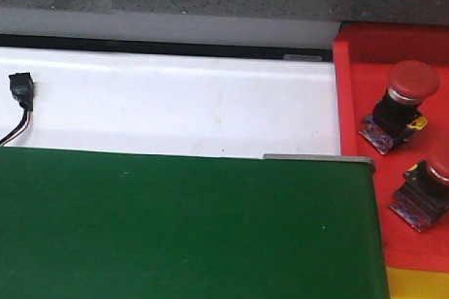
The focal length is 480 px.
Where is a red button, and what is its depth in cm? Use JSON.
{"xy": [412, 79], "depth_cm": 36.1}
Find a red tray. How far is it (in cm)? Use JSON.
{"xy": [368, 49], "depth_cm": 45.8}
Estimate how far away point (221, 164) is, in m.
0.34
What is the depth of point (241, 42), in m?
0.49
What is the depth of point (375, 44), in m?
0.45
